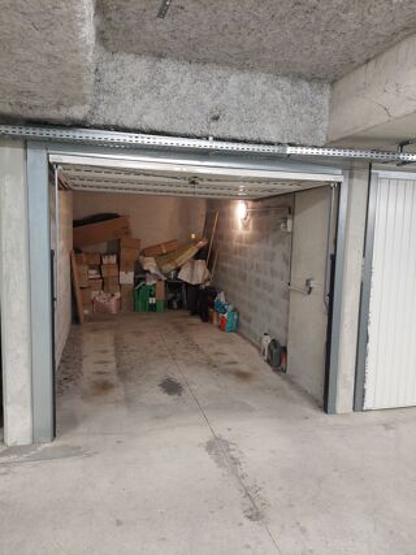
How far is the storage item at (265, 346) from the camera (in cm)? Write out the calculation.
Endpoints: (268, 334), (263, 359)
Physical size ≈ 33.5 cm
Size in pixels = sqrt((268 - 263)^2 + (359 - 334)^2) = 25 px
Focal length ≈ 380 px
Distance = focal length * physical size / size in pixels = 380 * 33.5 / 25 = 509.2 cm
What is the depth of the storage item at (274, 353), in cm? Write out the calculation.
Endpoints: (274, 338), (273, 368)
Physical size ≈ 36.6 cm
Size in pixels = sqrt((274 - 273)^2 + (368 - 338)^2) = 30 px
Distance = focal length * physical size / size in pixels = 380 * 36.6 / 30 = 463.6 cm
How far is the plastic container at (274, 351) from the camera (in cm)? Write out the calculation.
Endpoints: (274, 338), (273, 368)
Physical size ≈ 36.6 cm
Size in pixels = sqrt((274 - 273)^2 + (368 - 338)^2) = 30 px
Distance = focal length * physical size / size in pixels = 380 * 36.6 / 30 = 463.6 cm
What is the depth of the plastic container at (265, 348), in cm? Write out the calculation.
Endpoints: (267, 332), (262, 358)
Physical size ≈ 33.1 cm
Size in pixels = sqrt((267 - 262)^2 + (358 - 332)^2) = 26 px
Distance = focal length * physical size / size in pixels = 380 * 33.1 / 26 = 483.8 cm
